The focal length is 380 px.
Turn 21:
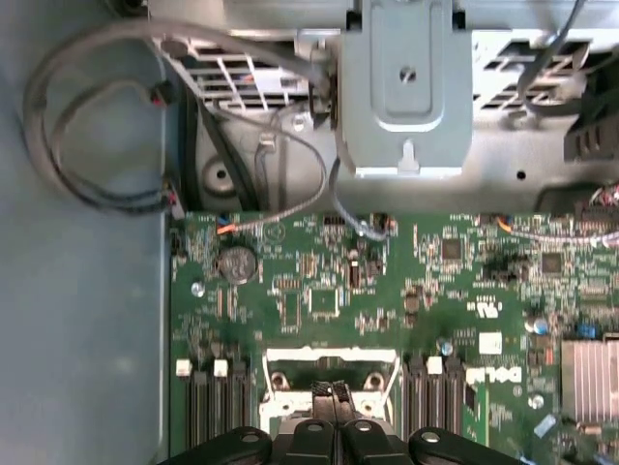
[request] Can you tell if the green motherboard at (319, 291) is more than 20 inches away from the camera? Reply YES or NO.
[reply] NO
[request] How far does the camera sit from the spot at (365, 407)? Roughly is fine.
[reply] 8 inches
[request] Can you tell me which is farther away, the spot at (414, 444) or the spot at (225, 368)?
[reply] the spot at (225, 368)
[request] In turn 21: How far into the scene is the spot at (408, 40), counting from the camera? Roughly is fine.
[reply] 6 inches
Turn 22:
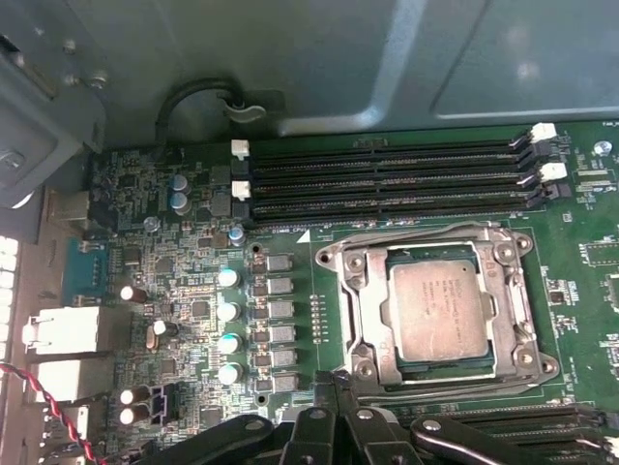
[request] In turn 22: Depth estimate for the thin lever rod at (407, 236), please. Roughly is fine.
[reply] 7 inches
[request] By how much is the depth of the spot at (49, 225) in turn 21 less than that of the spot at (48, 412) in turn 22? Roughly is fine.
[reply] 1 inch
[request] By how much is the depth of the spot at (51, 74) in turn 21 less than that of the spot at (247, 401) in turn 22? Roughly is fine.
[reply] 2 inches
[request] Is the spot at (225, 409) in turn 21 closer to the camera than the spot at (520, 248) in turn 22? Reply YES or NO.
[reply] NO
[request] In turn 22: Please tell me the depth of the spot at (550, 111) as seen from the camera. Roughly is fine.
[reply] 8 inches
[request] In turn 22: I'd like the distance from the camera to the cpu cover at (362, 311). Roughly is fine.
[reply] 7 inches
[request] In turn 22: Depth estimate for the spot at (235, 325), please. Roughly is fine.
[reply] 7 inches
